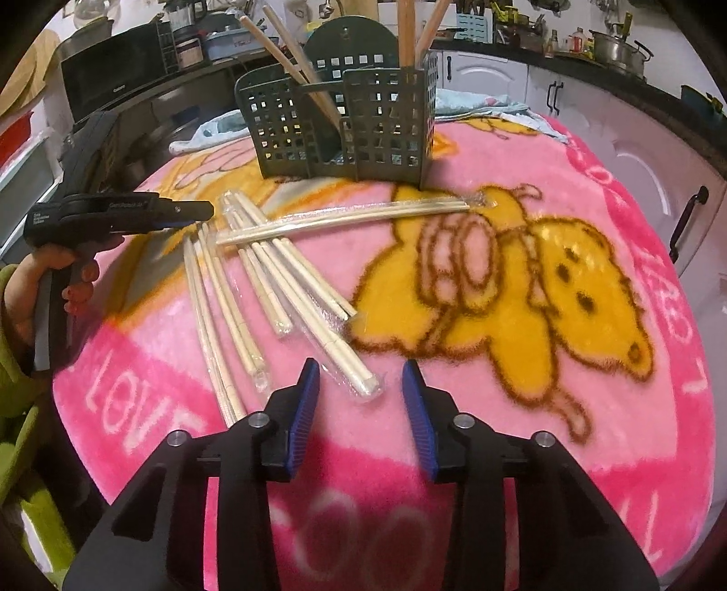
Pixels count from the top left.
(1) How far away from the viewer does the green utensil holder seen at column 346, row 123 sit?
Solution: approximately 19.8 cm
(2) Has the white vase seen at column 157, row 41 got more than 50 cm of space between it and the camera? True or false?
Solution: white vase not visible
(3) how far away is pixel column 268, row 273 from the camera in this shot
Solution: approximately 17.2 cm
